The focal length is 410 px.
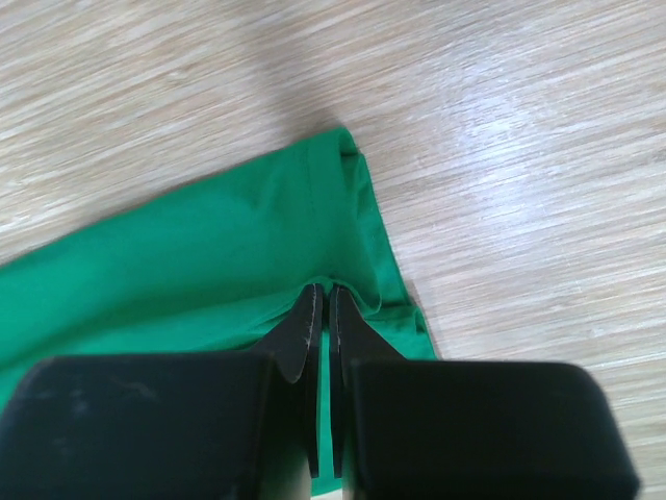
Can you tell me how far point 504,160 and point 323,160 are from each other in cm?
7.9

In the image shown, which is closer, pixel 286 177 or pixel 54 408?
pixel 54 408

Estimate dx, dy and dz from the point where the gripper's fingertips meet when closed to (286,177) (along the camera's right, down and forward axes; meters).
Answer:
(-0.019, -0.051, 0.036)

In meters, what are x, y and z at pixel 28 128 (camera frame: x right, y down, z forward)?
(-0.143, -0.056, 0.188)

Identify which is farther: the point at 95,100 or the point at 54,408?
the point at 95,100

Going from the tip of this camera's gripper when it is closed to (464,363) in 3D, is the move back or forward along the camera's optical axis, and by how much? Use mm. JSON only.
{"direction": "back", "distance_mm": 115}

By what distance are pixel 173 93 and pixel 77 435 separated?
0.17 metres

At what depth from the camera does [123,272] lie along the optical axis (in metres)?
0.22

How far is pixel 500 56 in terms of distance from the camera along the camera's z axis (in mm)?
161

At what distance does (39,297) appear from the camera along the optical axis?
22.7 centimetres

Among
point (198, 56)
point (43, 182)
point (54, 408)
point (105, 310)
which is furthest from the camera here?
point (105, 310)

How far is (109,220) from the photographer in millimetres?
203

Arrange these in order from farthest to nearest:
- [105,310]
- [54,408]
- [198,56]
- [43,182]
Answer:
[105,310]
[43,182]
[198,56]
[54,408]

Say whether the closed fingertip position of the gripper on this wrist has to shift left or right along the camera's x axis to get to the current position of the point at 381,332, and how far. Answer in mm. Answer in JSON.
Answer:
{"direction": "right", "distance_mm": 27}

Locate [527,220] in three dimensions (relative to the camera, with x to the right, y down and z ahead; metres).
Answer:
(0.089, -0.013, 0.187)

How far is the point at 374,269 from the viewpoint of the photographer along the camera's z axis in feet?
0.66

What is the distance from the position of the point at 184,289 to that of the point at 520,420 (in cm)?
20.9

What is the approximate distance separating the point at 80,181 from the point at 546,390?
0.22m

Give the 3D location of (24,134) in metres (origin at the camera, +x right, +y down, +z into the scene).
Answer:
(-0.146, -0.054, 0.189)

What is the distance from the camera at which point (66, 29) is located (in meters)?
0.17

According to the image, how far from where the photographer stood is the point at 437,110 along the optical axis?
17.1 cm

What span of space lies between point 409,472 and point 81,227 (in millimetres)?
222

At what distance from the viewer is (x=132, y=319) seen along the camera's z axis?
0.23 meters

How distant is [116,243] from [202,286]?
0.05 metres

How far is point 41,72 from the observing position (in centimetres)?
17.7

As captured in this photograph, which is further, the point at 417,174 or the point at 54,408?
the point at 417,174

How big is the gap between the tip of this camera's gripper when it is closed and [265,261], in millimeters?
67
